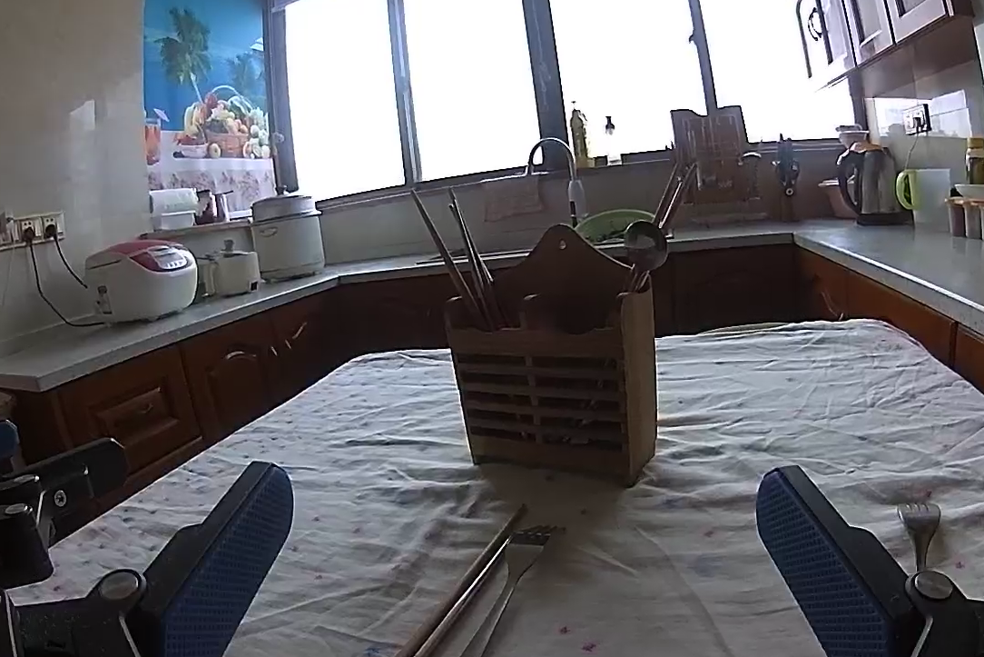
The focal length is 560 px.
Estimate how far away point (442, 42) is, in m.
2.329
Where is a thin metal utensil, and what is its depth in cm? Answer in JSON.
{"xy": [920, 514], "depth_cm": 25.1}
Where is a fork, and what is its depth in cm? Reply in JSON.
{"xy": [526, 543], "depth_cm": 32.5}
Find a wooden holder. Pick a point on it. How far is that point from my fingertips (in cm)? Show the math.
Where the fingertips would meet: at (525, 458), depth ≈ 12.9 cm
Wooden holder: at (542, 395), depth ≈ 40.7 cm
Forward = object depth − fingertip depth = 40.7 − 12.9 = 27.8 cm
Right of the fingertips ≈ 1.4 cm
Down from the fingertips ≈ 3.0 cm
Total distance = √(forward² + right² + down²) = √(27.8² + 1.4² + 3.0²) = 28.0 cm
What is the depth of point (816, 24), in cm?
153.2
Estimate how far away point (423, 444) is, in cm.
50.0
